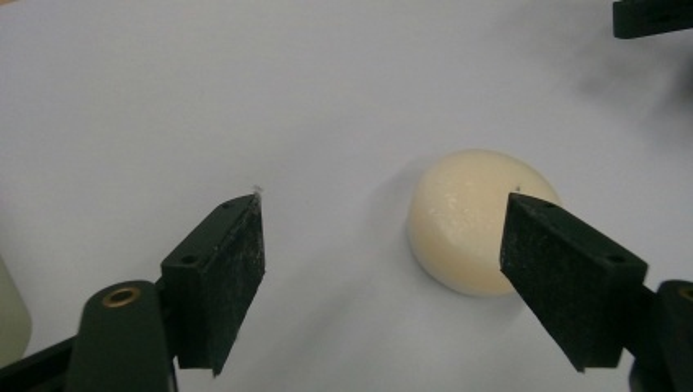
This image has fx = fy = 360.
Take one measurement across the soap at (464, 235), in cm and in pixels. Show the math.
Actual span ≈ 6.6 cm
Edge pixels: (440, 281), (509, 156)
Span in the image = √((509 - 440)² + (281 - 156)²) = 143 px
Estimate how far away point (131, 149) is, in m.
0.204
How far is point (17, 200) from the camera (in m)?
0.182
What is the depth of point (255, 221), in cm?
9.4
